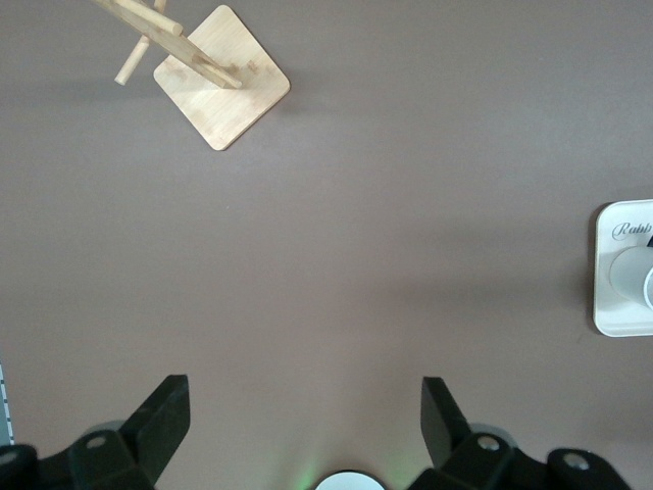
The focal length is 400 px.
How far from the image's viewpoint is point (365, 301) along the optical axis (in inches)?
26.29

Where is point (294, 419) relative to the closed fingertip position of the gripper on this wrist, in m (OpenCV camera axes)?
(-0.054, 0.245, 0.549)

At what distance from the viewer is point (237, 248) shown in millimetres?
666

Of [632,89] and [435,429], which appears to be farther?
[632,89]

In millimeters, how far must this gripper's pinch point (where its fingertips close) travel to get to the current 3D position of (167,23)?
299

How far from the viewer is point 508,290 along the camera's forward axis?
65.0 centimetres

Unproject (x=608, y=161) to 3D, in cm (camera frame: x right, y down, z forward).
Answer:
(43.2, -13.6, 60.7)

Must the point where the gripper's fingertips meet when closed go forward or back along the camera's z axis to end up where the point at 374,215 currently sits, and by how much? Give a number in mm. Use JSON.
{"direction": "forward", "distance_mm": 478}

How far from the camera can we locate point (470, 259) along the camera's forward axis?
645mm

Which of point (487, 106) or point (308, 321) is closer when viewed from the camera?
point (487, 106)

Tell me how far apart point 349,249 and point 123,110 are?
1.417 feet

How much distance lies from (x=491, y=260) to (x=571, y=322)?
173mm

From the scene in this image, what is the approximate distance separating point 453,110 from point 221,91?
36.1 cm

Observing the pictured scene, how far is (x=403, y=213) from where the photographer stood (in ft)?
2.10

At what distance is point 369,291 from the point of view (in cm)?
66.5

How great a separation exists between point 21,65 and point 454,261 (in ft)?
2.53

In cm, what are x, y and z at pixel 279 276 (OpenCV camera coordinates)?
(-8.6, 4.5, 67.0)

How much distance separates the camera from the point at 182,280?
68.2cm

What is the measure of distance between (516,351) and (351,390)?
290 millimetres

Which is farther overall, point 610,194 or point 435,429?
point 610,194

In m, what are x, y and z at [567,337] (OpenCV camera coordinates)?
(0.399, 0.147, 0.657)

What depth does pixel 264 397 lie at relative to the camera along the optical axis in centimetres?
71.0

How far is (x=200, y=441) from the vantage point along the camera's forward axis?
733mm

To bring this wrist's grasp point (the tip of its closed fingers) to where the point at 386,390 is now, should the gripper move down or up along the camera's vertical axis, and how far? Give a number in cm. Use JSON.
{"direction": "down", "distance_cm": 18.6}

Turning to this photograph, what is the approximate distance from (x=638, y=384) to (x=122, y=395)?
0.91 metres
